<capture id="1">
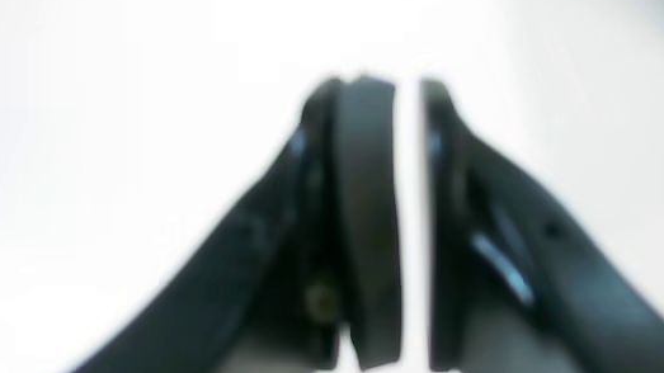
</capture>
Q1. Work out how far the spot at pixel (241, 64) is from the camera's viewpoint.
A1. 44.9 cm

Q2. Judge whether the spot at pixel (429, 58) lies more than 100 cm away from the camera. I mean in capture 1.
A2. No

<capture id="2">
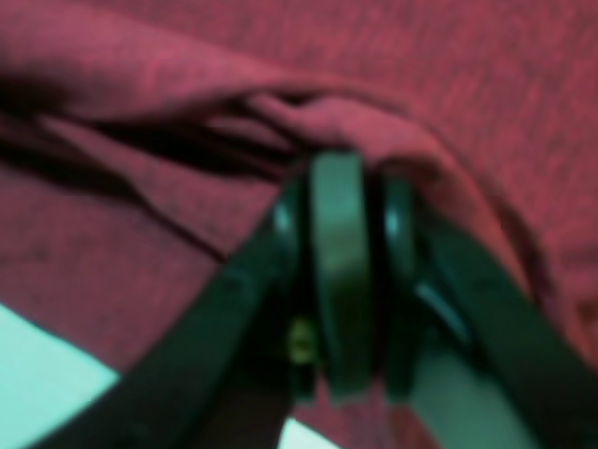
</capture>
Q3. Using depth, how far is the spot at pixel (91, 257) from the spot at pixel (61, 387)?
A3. 4.2 cm

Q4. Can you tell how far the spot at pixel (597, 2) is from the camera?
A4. 15.9 cm

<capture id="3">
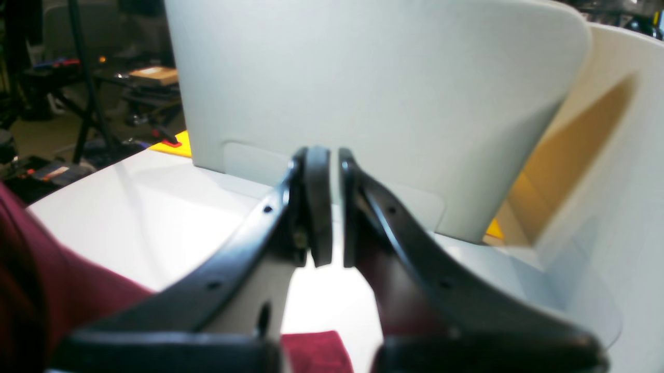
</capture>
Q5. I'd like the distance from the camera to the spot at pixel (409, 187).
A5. 61.2 cm

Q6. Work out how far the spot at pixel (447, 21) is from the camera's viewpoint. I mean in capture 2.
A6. 17.0 cm

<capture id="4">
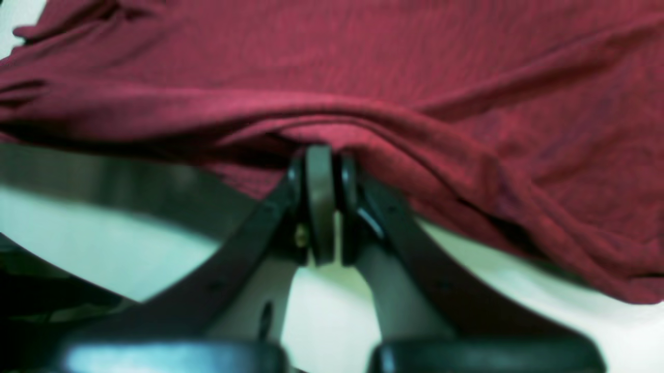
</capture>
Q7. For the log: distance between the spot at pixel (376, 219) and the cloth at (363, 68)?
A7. 15.3 cm

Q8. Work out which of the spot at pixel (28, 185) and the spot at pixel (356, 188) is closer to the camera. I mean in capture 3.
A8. The spot at pixel (356, 188)

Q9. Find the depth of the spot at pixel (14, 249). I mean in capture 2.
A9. 18.5 cm

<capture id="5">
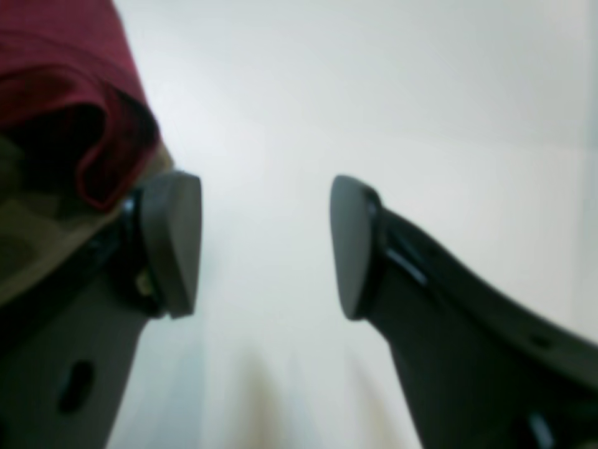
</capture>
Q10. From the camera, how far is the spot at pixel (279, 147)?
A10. 20.8 cm

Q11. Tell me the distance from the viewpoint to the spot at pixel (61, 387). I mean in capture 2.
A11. 18.5 cm

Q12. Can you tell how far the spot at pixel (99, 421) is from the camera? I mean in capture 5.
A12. 7.0 cm

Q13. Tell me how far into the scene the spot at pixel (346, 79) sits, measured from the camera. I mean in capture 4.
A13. 20.2 cm

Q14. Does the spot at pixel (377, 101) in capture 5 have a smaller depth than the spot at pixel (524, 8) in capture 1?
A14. Yes

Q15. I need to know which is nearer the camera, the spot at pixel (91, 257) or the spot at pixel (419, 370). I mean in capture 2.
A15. The spot at pixel (419, 370)

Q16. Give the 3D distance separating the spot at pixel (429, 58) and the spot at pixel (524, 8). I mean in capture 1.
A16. 9.2 cm

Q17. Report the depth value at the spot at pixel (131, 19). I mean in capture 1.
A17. 47.7 cm

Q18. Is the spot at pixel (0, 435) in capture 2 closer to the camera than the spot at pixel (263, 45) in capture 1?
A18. Yes

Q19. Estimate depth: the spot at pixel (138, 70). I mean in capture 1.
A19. 44.7 cm

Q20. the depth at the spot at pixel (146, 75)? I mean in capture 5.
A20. 20.6 cm

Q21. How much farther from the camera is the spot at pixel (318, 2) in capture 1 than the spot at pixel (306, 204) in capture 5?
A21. 28.7 cm

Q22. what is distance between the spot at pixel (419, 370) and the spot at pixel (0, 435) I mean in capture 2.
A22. 15.7 cm

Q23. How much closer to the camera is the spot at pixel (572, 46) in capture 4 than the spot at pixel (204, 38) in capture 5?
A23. 5.3 cm

